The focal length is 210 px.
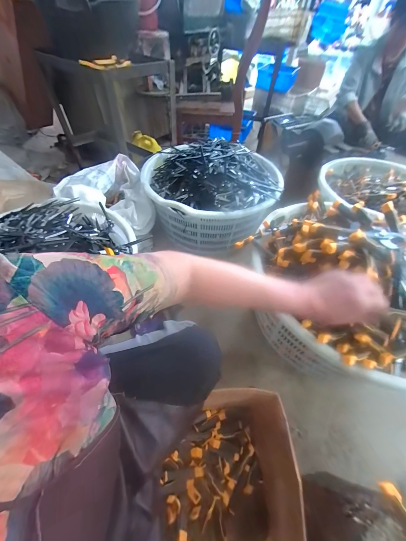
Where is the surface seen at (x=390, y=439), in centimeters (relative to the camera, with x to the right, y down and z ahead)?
(55.8, 50.4, 63.9)

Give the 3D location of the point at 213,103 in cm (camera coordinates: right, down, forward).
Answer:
(6.2, -102.3, 131.1)

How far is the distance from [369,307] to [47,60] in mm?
1609

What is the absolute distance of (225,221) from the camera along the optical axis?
0.84 meters

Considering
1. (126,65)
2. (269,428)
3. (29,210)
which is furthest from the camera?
(126,65)

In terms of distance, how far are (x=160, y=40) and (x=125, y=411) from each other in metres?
1.88

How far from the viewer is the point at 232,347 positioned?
77.0 centimetres

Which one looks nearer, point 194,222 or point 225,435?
point 225,435

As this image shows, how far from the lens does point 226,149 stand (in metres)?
0.95

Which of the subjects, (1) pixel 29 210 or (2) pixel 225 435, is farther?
(1) pixel 29 210

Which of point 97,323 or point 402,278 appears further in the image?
point 402,278

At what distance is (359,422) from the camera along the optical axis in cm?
66.1

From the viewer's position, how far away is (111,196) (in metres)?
1.10

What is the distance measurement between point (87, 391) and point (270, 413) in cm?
49.0

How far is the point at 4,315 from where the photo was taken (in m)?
0.14

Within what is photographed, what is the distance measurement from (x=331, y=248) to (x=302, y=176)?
1.16 m

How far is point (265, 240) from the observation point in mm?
697

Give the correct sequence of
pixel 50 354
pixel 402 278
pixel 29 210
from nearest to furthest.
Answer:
pixel 50 354, pixel 402 278, pixel 29 210

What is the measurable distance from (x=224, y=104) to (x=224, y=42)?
1.04m

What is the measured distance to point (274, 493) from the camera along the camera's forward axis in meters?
0.47

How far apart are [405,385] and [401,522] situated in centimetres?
23.3

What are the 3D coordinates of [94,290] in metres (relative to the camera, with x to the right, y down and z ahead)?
(-0.100, 0.018, 0.198)

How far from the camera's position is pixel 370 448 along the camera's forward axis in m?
0.62
